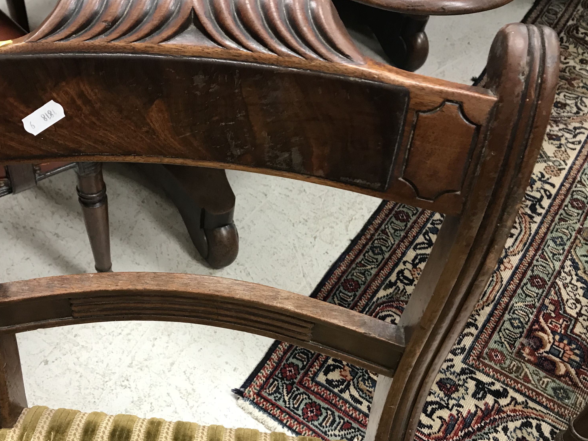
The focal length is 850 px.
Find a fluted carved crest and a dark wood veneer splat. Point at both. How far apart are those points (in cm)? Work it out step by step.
Fluted carved crest: pixel (199, 17), depth ≈ 59.8 cm
Dark wood veneer splat: pixel (199, 114), depth ≈ 63.0 cm
Gap in the image plane ≈ 6.4 cm
Depth gap = 63.0 - 59.8 = 3.2 cm
Straight-line distance = √(gap in the image plane² + depth gap²) = √(6.4² + 3.2²) = 7.2 cm
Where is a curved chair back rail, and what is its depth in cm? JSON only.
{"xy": [206, 119], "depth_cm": 63.1}
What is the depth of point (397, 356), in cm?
72.6
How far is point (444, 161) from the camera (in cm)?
59.5
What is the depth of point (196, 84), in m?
0.612
